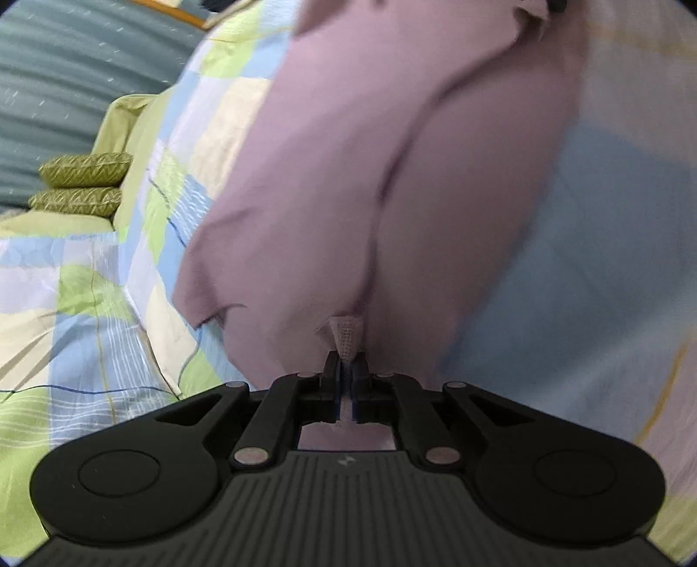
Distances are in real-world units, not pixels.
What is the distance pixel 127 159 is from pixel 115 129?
534 mm

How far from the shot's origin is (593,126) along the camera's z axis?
0.099 m

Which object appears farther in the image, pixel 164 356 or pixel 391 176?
pixel 164 356

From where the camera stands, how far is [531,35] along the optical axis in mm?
113

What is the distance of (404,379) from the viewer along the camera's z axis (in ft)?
0.329

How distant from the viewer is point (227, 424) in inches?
2.88

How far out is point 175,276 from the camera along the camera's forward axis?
339 millimetres

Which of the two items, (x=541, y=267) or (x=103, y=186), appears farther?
(x=103, y=186)

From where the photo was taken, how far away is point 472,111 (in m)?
0.138

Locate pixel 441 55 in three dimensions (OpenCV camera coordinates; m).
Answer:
(0.054, -0.131, 0.147)

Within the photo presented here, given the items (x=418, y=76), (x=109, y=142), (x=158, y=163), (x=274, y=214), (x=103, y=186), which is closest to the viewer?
(x=418, y=76)

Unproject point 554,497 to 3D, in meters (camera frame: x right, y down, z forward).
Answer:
(0.038, 0.039, 0.041)

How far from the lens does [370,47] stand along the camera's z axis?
182 millimetres

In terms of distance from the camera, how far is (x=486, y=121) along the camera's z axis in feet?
0.439

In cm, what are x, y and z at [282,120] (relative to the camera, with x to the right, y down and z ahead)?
(-5.2, -13.0, 23.3)

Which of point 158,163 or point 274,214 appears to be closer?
point 274,214

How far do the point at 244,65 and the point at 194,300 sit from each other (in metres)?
0.274

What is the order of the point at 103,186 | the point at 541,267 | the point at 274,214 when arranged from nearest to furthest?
1. the point at 541,267
2. the point at 274,214
3. the point at 103,186

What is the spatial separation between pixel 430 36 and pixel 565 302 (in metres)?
0.168

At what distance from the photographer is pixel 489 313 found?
131 millimetres

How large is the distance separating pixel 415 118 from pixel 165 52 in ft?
6.220

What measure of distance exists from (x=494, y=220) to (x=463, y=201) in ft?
0.058

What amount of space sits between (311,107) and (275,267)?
0.121 m
